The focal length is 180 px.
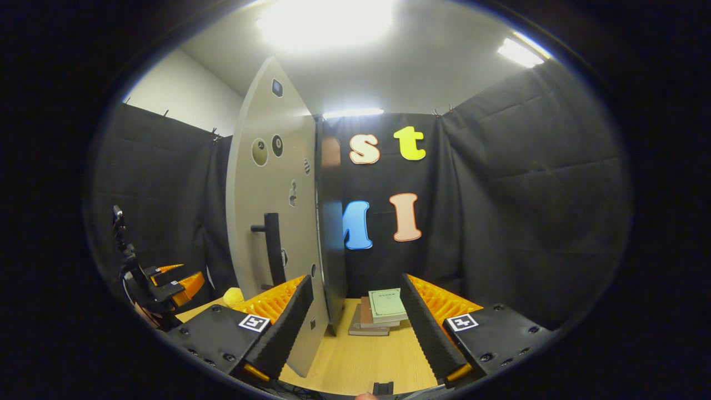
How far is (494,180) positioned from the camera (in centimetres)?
60.4

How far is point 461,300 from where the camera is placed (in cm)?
8.6

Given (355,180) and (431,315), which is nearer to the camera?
(431,315)

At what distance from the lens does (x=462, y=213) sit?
80.2cm

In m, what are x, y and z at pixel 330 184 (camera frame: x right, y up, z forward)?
(-0.081, 0.070, 0.538)

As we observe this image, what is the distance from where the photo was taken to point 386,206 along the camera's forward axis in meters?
0.916

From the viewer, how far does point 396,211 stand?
91.6cm

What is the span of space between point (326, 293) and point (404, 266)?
57.0cm

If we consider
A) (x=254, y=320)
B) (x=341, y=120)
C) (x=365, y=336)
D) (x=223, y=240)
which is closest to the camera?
(x=254, y=320)

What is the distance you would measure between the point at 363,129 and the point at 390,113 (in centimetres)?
24.7

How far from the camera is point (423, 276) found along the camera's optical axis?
0.882 m

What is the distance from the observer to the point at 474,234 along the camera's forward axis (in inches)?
27.94

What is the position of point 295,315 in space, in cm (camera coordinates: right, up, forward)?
(-4.1, -8.5, 9.3)

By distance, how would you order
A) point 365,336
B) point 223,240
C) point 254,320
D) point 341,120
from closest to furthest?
point 254,320 → point 365,336 → point 223,240 → point 341,120

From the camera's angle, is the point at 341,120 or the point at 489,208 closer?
the point at 489,208

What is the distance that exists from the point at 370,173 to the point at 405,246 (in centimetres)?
48.6

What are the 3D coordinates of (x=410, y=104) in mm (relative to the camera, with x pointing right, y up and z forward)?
(406, 843, 1092)

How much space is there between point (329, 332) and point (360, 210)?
2.152ft

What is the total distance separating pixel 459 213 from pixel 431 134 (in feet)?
1.895

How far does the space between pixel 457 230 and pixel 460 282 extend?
32.5 centimetres

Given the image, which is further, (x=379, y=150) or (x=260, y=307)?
(x=379, y=150)

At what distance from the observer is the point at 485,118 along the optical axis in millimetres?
593

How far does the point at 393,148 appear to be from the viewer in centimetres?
96.6
